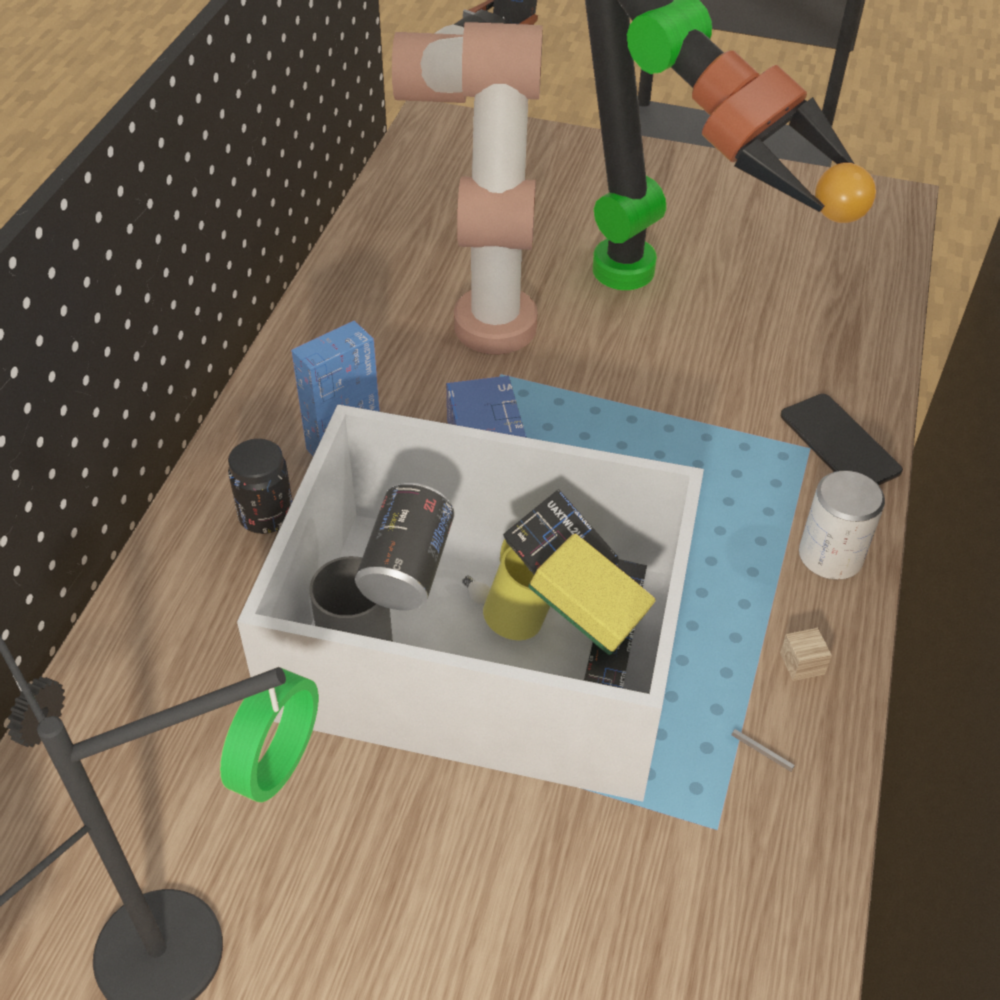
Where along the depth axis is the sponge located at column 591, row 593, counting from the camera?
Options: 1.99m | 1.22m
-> 1.22m
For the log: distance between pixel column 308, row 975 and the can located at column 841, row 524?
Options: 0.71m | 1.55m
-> 0.71m
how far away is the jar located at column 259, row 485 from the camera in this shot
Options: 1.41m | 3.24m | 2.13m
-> 1.41m
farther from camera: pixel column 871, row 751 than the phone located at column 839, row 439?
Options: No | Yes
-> No
